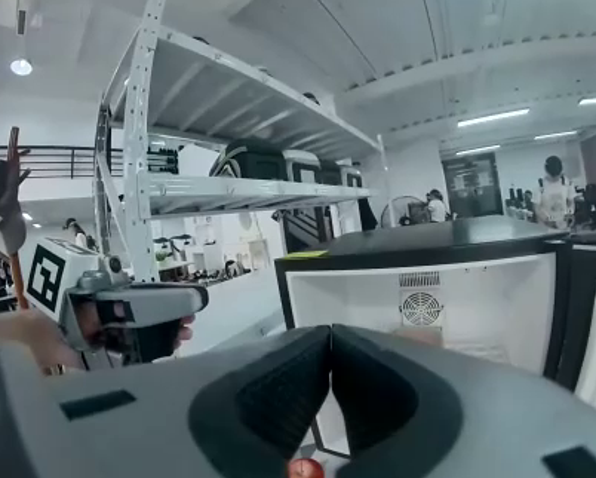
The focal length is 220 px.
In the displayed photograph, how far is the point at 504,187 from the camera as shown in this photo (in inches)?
137.55

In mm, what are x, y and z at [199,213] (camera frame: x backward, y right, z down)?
(-1151, -523, -130)

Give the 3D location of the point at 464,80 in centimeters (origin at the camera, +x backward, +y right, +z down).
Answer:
(-208.7, 222.3, -214.1)

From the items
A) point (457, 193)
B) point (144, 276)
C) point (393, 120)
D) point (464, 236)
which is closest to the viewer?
point (464, 236)

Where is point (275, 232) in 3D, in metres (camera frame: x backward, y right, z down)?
(-4.451, -0.458, -0.129)

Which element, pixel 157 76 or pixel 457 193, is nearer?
pixel 157 76

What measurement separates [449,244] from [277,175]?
0.886 meters

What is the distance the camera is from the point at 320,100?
2.135m

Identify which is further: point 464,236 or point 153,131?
point 153,131

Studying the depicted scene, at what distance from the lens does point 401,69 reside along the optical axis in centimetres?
202.7

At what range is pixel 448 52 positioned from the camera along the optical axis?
161.1 centimetres

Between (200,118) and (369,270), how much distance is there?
42.51 inches

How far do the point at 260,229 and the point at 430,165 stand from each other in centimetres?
396.8

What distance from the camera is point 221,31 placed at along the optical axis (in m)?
1.217

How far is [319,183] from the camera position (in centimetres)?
132.7

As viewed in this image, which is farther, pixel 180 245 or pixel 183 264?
pixel 180 245

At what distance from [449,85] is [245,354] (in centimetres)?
373.1

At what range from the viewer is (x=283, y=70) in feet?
5.753

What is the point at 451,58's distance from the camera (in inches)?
66.39

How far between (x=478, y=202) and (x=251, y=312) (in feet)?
17.303

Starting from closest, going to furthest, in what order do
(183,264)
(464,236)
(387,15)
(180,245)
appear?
(464,236)
(387,15)
(183,264)
(180,245)

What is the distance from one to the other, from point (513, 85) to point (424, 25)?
217.7 cm

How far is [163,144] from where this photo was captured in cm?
668.0
